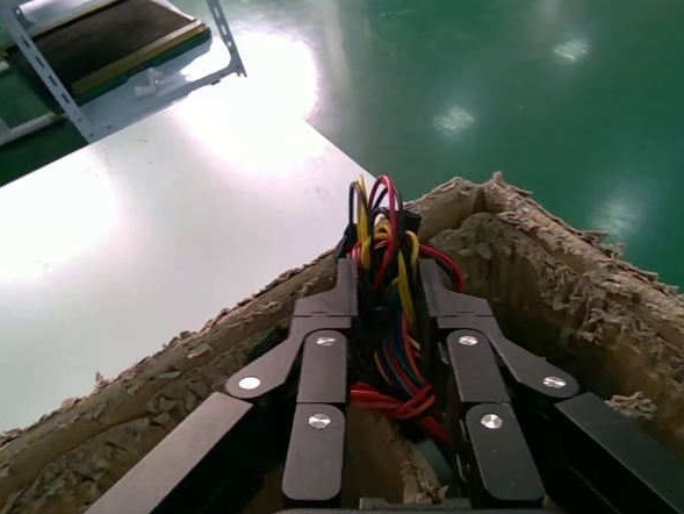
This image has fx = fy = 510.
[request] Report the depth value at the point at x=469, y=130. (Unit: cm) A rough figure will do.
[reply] Depth: 180cm.
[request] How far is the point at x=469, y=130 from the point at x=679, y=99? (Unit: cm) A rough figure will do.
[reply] About 69cm apart.
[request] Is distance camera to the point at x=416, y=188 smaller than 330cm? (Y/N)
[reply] Y
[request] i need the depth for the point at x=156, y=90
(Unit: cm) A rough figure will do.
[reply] It's 148cm away.
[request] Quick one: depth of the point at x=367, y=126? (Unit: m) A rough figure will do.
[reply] The point at x=367, y=126 sits about 1.92m away.
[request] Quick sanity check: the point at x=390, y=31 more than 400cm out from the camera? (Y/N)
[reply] N
